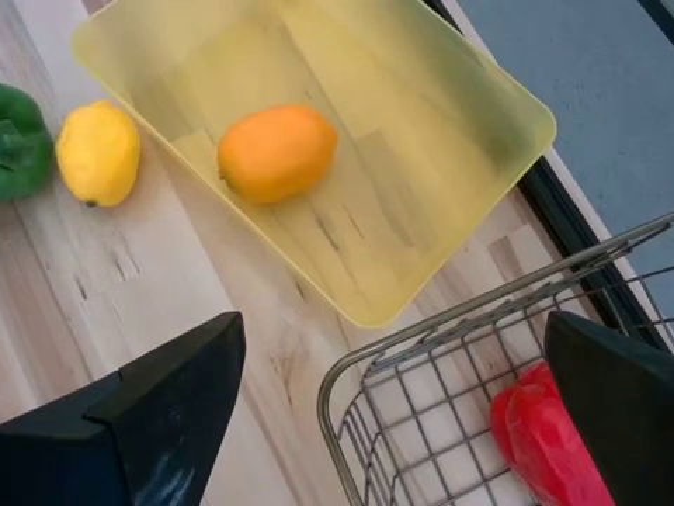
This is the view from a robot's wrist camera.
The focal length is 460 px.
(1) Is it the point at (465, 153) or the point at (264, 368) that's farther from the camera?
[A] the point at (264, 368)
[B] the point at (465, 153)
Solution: [B]
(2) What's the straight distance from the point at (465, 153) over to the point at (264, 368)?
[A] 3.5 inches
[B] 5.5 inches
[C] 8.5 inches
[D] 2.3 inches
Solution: [C]
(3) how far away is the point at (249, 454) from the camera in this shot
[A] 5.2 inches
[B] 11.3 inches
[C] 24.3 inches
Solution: [B]
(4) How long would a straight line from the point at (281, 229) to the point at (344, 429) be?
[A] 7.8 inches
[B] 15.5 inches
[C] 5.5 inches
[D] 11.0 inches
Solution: [C]
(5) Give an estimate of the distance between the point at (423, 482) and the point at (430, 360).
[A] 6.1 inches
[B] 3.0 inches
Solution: [B]
